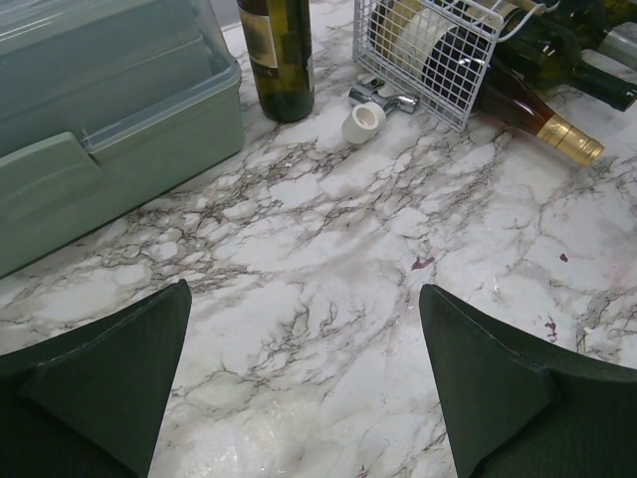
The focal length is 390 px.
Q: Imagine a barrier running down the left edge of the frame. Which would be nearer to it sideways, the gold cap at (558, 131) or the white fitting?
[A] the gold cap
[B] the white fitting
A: B
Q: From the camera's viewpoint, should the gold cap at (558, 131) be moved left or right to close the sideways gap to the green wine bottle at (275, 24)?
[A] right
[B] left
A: B
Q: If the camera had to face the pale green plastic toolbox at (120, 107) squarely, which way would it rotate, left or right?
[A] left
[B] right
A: A
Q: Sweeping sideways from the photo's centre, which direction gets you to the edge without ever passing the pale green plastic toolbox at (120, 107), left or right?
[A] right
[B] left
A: A
